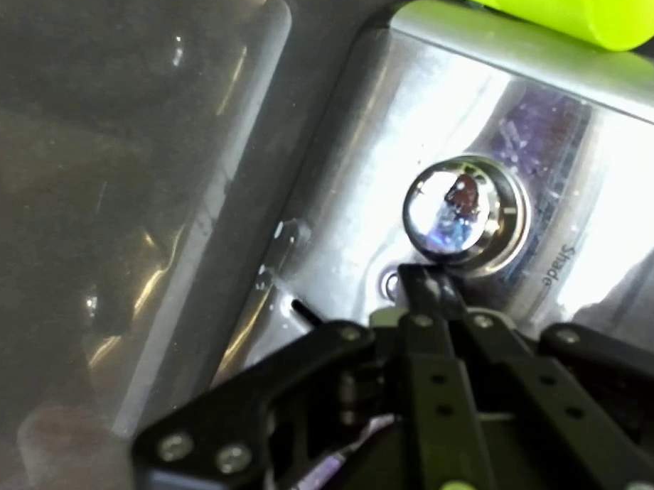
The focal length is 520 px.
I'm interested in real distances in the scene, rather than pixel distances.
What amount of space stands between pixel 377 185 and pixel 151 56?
0.310 ft

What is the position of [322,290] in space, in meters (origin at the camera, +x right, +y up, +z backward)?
(-0.002, -0.018, -0.209)

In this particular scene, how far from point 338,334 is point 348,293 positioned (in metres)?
0.081

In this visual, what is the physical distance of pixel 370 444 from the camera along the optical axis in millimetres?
89

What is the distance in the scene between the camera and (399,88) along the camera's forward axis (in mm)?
188

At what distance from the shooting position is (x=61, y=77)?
0.577ft

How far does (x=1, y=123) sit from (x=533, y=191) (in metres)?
0.171

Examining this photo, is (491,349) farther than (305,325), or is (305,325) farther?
(305,325)

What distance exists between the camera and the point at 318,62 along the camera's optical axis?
22.8cm

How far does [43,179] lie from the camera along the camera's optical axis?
0.188 metres

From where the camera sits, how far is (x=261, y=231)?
0.796 feet

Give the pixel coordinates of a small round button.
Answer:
[388, 283]

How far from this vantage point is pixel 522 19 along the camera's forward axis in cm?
17.5

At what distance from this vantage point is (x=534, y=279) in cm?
15.8

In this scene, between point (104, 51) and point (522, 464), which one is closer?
point (522, 464)

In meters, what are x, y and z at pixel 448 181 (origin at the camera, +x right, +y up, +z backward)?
(0.039, 0.020, -0.166)

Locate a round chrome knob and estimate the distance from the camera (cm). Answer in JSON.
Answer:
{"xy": [450, 211], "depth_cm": 16.4}

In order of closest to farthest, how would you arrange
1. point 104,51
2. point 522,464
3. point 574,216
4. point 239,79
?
point 522,464 < point 574,216 < point 104,51 < point 239,79

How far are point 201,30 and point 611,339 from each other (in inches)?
6.73
